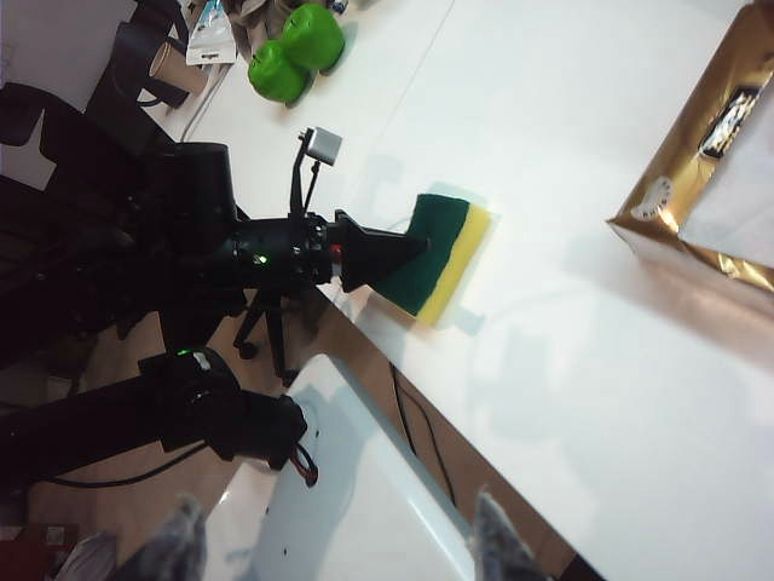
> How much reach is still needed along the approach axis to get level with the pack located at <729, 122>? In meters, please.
approx. 0.207 m
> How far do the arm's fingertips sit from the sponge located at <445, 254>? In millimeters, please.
approx. 372 mm
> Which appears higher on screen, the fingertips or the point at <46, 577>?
the fingertips
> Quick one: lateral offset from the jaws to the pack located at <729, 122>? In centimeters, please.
16.4 cm to the right
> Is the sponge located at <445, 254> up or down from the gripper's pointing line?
down
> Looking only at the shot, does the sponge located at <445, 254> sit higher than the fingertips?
yes
